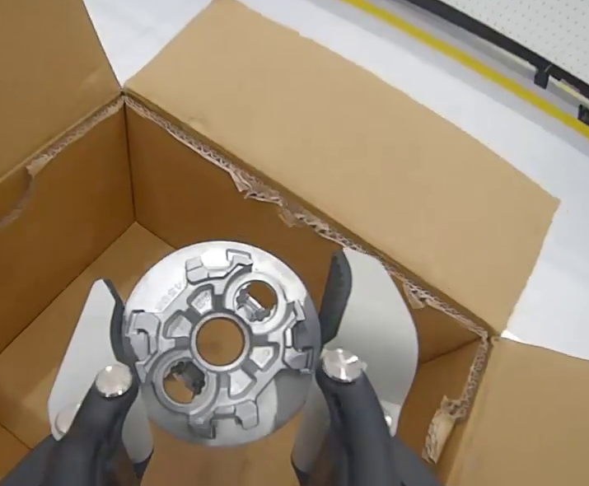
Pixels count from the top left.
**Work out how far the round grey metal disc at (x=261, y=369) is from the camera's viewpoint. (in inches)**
about 4.2 inches

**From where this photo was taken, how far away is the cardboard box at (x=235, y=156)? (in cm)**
about 27.2 centimetres

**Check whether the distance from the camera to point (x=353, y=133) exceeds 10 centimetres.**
yes

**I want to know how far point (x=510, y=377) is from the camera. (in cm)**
about 24.3 centimetres

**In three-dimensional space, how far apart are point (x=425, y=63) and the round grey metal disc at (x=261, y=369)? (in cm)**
about 210.3 centimetres

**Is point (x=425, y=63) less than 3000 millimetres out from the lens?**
yes

